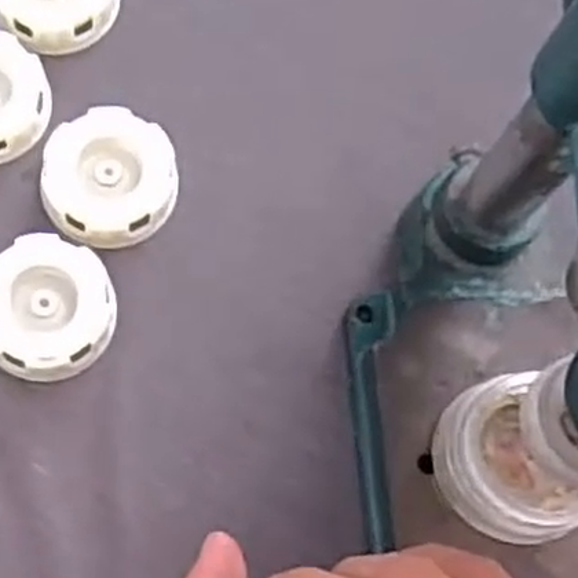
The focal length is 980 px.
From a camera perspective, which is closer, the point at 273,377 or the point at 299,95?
the point at 273,377

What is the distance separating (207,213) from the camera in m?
0.46

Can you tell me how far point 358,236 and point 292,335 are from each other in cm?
5.8

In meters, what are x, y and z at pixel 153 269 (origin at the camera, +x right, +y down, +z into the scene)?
(-0.062, -0.009, 0.446)

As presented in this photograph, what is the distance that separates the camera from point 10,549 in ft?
1.31

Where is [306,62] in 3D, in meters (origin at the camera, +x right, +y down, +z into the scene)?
(0.007, -0.114, 0.504)

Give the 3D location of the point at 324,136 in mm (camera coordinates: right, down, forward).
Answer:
(16, -74, 488)

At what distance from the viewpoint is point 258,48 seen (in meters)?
0.50

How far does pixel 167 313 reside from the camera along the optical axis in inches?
17.38

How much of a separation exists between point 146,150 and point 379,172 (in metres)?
0.11

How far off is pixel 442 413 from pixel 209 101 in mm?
188

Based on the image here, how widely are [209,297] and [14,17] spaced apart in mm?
168

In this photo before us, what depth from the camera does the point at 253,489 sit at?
426 mm

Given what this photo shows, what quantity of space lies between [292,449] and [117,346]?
89 millimetres

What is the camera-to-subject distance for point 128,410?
0.42 meters

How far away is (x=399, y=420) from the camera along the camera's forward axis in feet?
1.35

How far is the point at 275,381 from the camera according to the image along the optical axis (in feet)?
1.45

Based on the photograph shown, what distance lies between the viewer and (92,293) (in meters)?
0.43

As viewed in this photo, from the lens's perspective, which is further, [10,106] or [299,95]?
[299,95]

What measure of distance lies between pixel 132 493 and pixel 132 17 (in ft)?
0.77
